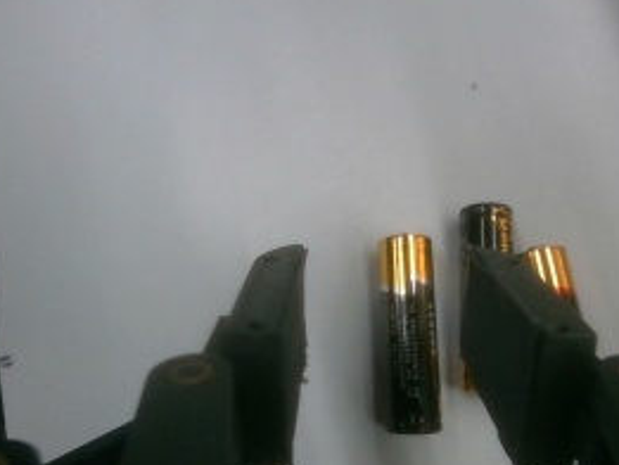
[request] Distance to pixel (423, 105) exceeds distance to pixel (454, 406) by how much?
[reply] roughly 2.4 centimetres
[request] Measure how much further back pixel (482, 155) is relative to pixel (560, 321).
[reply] roughly 8.0 centimetres
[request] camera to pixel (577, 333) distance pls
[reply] roughly 6.7 centimetres
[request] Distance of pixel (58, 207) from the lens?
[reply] roughly 14.2 centimetres
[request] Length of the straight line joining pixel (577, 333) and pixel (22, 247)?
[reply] roughly 13.3 centimetres
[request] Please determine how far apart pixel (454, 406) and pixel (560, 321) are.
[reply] roughly 6.8 centimetres
